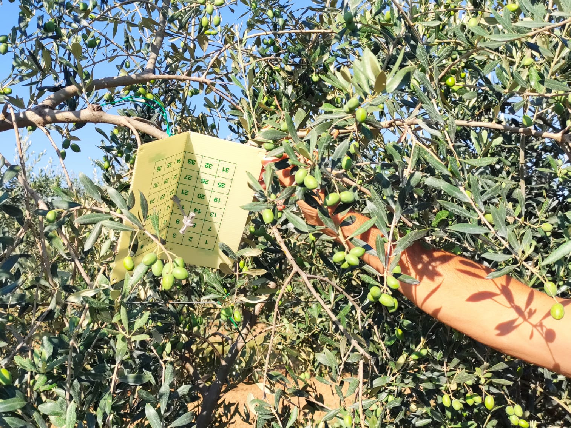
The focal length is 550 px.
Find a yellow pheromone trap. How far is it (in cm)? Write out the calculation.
Pixel: (194, 200)
Endpoints: (118, 279), (236, 143)
Apparent size = √((236 - 118)² + (279 - 143)²) = 180 px
True size ≈ 21.1 cm
Depth = focal length · true size / apparent size = 550 · 21.1 / 180 = 64.5 cm
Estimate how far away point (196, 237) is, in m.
0.658
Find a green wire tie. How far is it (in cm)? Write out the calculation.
Pixel: (146, 102)
Endpoints: (100, 103), (168, 115)
Apparent size = √((168 - 100)² + (115 - 103)²) = 69 px
True size ≈ 9.8 cm
Depth = focal length · true size / apparent size = 550 · 9.8 / 69 = 78.1 cm
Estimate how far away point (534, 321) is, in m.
0.701
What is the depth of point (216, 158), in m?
0.638
